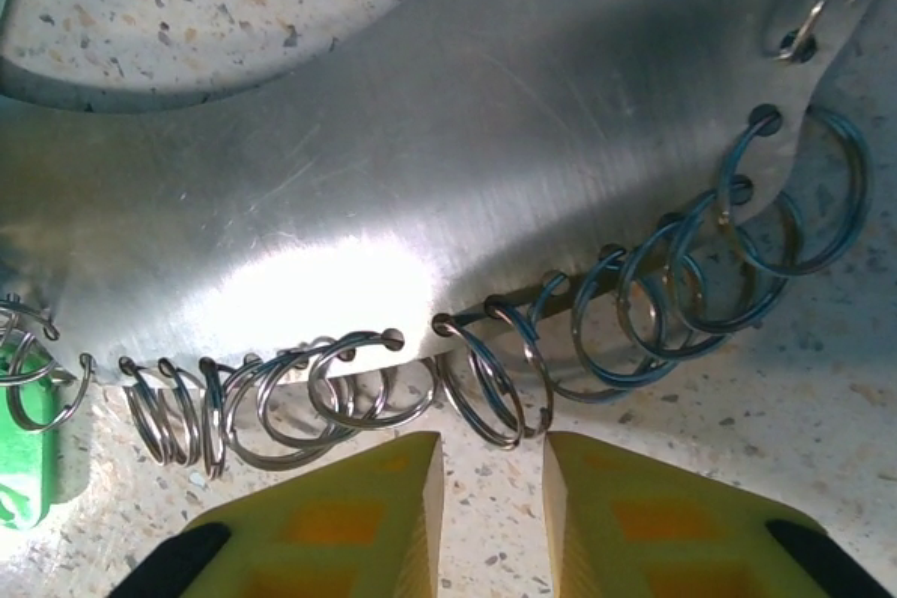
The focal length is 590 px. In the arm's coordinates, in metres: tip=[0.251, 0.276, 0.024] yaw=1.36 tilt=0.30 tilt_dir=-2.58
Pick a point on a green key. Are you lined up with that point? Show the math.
Green key: pixel (27, 454)
Going straight down, the gripper lands at: (507, 420)
Gap right in the image ≈ -0.111 m
Gap up in the image ≈ -0.021 m
Image right, in the arm's axes = (cos(yaw), sin(yaw)) = (cos(1.36), sin(1.36)) = (0.209, 0.978)
Image up, in the arm's axes = (-sin(yaw), cos(yaw)) = (-0.978, 0.209)
Move = gap right · image right + gap up · image up = -0.111 · (0.209, 0.978) + (-0.021) · (-0.978, 0.209) = (-0.003, -0.113) m
Goal = tip + move = (0.251, 0.276) + (-0.003, -0.113) = (0.248, 0.163) m
Length of the move = √((-0.003)² + (-0.113)²) = 0.113 m
Lined up (within 0.02 m)? 0.113 ≥ 0.02, so no
